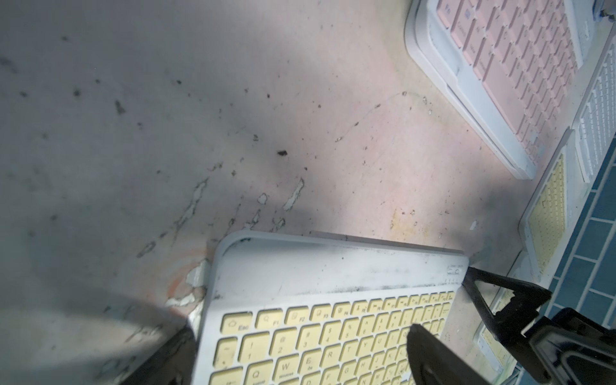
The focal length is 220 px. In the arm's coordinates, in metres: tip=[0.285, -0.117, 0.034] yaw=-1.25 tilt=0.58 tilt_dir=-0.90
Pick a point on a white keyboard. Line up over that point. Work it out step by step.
White keyboard: pixel (313, 305)
Spot straight below the gripper: (282, 301)
Error right in the picture ~ 0.019 m
Error up in the picture ~ -0.010 m
Picture right, in the arm's axes = (cos(yaw), sin(yaw)) = (cos(-1.25), sin(-1.25)) = (0.315, -0.949)
Picture up, in the arm's axes = (-sin(yaw), cos(yaw)) = (0.949, 0.315)
Move = error right * picture right + error up * picture up = 0.019 * (0.315, -0.949) + (-0.010) * (0.949, 0.315) = (-0.004, -0.021) m
Goal = tip + move = (0.285, -0.117) + (-0.004, -0.021) = (0.281, -0.138) m
Distance to move = sqrt((-0.004)**2 + (-0.021)**2) = 0.021 m
Lined up before the move (within 0.02 m)? 0.021 >= 0.02, so no
